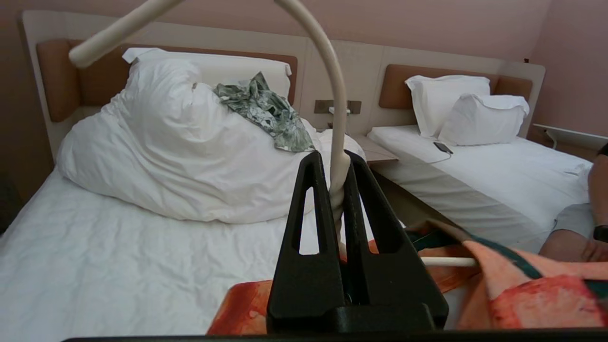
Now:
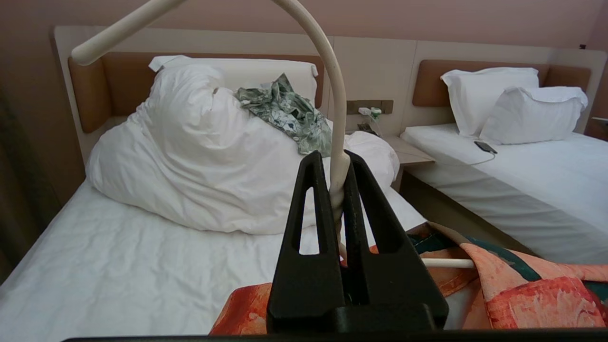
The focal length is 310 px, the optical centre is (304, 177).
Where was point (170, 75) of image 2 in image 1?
[149, 68]
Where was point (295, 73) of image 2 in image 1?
[270, 71]
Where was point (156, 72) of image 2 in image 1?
[130, 64]
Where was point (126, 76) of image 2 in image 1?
[97, 66]
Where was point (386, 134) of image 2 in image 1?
[354, 133]
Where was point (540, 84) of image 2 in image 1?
[491, 92]
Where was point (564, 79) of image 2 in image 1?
[510, 89]
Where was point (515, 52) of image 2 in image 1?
[470, 62]
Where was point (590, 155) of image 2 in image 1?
[530, 156]
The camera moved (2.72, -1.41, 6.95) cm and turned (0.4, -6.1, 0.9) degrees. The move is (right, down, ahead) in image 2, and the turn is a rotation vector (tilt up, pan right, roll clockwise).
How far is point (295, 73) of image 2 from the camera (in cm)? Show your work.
In image 1: (270, 71)
Lens distortion: small
Corrected for the turn = (270, 71) rotated by (-0.4, 6.1, -0.9) degrees = (302, 74)
Disparity in x = 302 - 295 = 7 px, too small to triangulate
Estimated depth ≈ 151.1 cm
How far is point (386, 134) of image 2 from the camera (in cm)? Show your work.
In image 1: (354, 133)
Lens distortion: small
Corrected for the turn = (354, 133) rotated by (-0.4, 6.1, -0.9) degrees = (388, 133)
Disparity in x = 388 - 386 = 2 px, too small to triangulate
Estimated depth ≈ 205.2 cm
